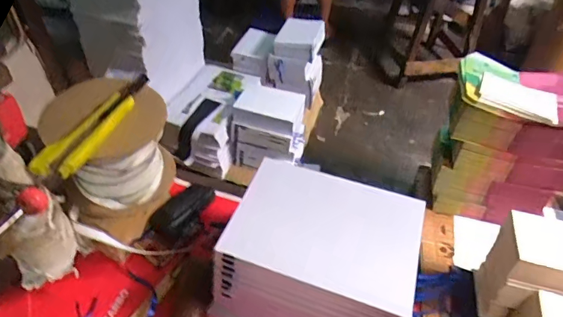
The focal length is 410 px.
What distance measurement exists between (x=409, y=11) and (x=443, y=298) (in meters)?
1.863

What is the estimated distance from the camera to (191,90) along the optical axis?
1.773 metres

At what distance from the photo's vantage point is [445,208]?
4.975ft

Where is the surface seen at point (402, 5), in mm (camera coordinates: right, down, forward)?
(717, -902, 2442)

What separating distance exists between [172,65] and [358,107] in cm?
109.7

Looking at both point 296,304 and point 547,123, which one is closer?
point 296,304

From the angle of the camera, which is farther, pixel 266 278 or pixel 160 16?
pixel 160 16

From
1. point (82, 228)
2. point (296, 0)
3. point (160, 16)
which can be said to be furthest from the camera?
point (296, 0)

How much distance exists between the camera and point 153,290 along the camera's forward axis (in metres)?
0.549

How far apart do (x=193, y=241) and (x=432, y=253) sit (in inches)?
41.39

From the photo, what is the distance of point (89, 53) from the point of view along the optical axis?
1.450m

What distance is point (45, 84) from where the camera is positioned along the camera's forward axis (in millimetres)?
1532

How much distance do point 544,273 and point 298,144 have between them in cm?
89.4

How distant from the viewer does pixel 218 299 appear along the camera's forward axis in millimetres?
519

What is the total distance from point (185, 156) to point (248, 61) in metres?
0.614

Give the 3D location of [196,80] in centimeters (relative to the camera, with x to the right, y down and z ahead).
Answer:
(-36.4, -33.5, 177.7)

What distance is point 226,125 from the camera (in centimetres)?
160.5

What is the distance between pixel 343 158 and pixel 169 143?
0.888m

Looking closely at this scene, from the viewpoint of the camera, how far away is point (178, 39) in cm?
167.9

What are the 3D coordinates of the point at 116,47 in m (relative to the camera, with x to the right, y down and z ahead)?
(-0.570, -0.381, 1.427)

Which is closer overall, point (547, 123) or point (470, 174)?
point (547, 123)

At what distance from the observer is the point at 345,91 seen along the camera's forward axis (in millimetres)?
2461

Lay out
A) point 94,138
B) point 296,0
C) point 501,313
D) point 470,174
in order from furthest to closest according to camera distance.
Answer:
1. point 296,0
2. point 470,174
3. point 501,313
4. point 94,138
